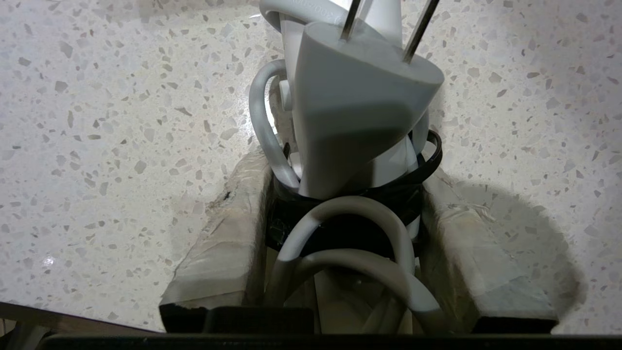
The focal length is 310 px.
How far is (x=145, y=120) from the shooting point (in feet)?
0.44

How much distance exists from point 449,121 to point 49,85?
0.559 feet

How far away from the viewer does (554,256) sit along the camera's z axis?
0.453 ft

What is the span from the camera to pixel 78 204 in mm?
138

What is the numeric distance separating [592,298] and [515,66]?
109 millimetres

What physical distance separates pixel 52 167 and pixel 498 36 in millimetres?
199

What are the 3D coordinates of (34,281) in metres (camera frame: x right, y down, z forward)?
(-0.128, 0.048, 0.143)

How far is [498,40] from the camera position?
128 millimetres

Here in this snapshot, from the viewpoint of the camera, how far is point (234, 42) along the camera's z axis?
129 millimetres

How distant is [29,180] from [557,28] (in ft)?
0.77

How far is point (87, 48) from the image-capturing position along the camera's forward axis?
0.425ft

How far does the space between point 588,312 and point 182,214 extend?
0.19m

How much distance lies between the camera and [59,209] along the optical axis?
139 millimetres

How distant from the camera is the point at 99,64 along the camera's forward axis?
130mm

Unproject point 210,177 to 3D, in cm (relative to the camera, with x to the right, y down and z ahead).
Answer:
(-4.5, 0.0, 13.6)

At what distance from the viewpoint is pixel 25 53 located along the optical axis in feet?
0.43

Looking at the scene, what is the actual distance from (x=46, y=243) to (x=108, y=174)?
0.04 m

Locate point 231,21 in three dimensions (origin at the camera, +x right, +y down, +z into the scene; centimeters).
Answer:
(-3.3, -6.4, 12.8)
